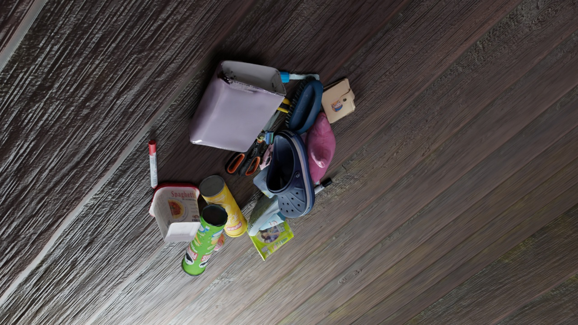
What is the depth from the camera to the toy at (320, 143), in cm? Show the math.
Edges: (322, 112), (314, 184)
Physical size across the line of sight ≈ 17.6 cm
Size in pixels = √((322 - 314)² + (184 - 112)²) = 72 px
Focal length ≈ 410 px
Distance = focal length × physical size / size in pixels = 410 × 17.6 / 72 = 100.2 cm
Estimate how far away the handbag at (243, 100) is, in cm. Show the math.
Edges: (259, 64), (217, 148)
Physical size across the line of sight ≈ 19.9 cm
Size in pixels = √((259 - 217)² + (148 - 64)²) = 94 px
Distance = focal length × physical size / size in pixels = 410 × 19.9 / 94 = 86.8 cm
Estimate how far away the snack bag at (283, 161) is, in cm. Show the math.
Edges: (289, 130), (289, 200)
Physical size across the line of sight ≈ 18.3 cm
Size in pixels = 200 - 130 = 70 px
Distance = focal length × physical size / size in pixels = 410 × 18.3 / 70 = 107.2 cm
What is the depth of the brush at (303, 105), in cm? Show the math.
Edges: (317, 79), (293, 131)
Physical size across the line of sight ≈ 13.5 cm
Size in pixels = √((317 - 293)² + (131 - 79)²) = 57 px
Distance = focal length × physical size / size in pixels = 410 × 13.5 / 57 = 97.1 cm
